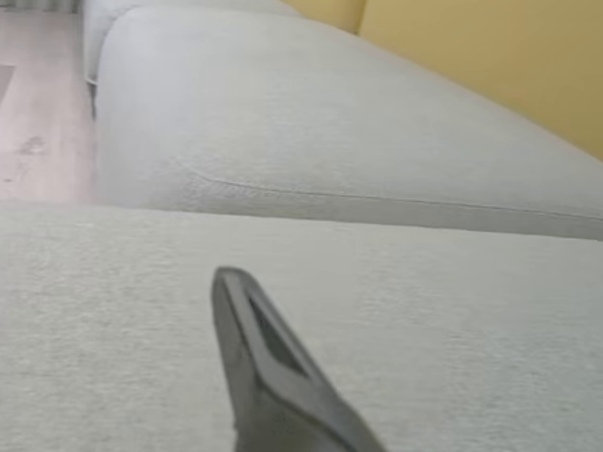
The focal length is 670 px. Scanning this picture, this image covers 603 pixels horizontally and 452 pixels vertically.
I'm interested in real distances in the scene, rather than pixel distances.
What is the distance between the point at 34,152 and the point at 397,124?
98.6 cm

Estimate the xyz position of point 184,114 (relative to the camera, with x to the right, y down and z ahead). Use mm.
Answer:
(-132, -130, 777)

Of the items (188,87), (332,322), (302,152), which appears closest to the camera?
(332,322)

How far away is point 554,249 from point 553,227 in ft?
0.82

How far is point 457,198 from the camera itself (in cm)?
73.1

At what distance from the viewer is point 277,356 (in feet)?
0.30

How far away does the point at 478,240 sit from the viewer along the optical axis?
50.8cm

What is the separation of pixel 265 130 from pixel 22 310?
18.90 inches

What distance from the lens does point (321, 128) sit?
76.9cm

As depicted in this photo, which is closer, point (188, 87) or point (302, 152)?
point (302, 152)

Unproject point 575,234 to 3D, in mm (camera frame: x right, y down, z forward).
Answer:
(260, 9, 775)

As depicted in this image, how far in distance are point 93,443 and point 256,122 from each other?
563 mm

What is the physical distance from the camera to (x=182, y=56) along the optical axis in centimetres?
102.2

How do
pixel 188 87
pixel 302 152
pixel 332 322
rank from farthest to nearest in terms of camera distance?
pixel 188 87 → pixel 302 152 → pixel 332 322

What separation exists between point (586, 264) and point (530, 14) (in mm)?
773

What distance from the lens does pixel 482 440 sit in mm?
291

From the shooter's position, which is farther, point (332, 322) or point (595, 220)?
point (595, 220)

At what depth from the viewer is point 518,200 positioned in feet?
2.48

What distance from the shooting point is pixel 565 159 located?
2.911ft

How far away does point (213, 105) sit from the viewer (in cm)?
80.3

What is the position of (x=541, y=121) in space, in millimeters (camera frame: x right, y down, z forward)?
(329, -150, 1111)

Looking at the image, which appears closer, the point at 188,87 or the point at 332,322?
the point at 332,322

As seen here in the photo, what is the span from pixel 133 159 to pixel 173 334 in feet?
1.62
